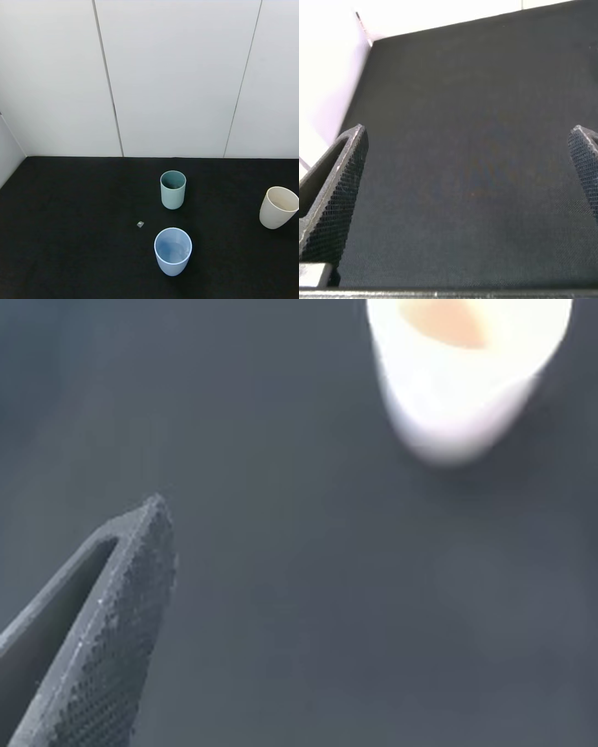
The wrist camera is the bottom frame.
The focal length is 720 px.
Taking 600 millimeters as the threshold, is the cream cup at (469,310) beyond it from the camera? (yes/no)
no

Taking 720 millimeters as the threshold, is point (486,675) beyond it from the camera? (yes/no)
no

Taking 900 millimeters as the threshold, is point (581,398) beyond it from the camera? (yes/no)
no

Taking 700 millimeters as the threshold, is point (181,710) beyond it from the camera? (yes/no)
no

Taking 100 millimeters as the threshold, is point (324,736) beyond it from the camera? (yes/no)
yes

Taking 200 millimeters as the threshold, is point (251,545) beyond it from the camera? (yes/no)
yes

